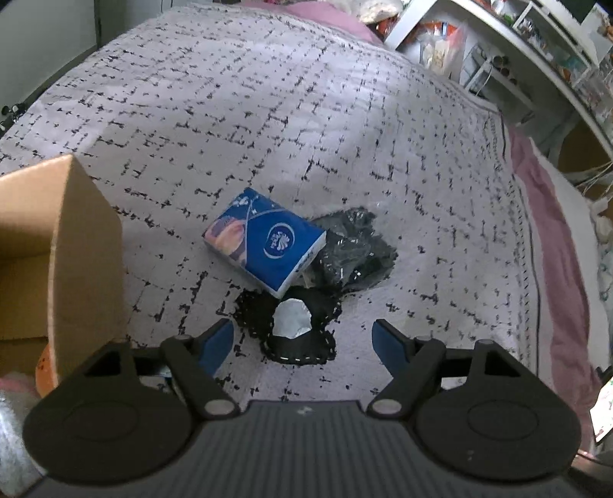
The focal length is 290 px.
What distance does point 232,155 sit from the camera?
239mm

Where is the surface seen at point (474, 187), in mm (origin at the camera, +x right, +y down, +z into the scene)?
(218, -86, 310)

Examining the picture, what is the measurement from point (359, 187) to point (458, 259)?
0.118m

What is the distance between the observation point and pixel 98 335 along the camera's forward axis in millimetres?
110

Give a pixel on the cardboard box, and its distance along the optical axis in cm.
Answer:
(65, 249), 9.2 cm

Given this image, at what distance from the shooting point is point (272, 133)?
25.9cm

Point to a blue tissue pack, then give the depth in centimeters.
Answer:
(266,246), 17.6 centimeters

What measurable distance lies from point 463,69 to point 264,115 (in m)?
1.019

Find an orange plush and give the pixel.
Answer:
(46, 368)

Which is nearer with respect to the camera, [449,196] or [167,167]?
[167,167]

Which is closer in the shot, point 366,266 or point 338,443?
point 338,443

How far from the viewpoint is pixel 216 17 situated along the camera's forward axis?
14.34 inches

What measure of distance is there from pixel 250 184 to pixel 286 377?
15.0cm

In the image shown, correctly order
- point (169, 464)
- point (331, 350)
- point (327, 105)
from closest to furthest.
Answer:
1. point (169, 464)
2. point (331, 350)
3. point (327, 105)

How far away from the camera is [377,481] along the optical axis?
3.8 centimetres

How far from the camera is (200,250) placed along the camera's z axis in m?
0.199

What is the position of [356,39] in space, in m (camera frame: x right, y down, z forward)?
(0.108, -0.435, 0.446)

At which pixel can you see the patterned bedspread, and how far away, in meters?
[307, 115], 0.282 meters

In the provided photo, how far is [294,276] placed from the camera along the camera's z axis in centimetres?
17.3

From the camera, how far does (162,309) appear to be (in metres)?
0.174

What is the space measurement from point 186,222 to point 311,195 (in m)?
0.103
